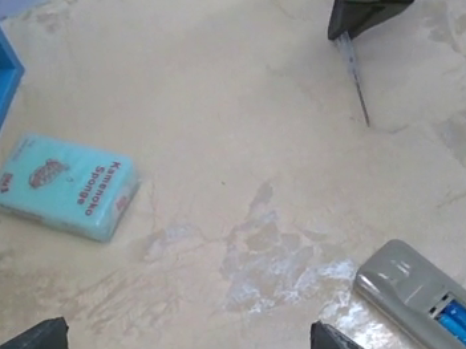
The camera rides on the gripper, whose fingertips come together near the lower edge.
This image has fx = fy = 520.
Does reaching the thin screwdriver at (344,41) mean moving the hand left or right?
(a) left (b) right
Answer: (b) right
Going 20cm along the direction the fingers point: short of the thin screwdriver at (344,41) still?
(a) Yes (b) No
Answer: (a) Yes
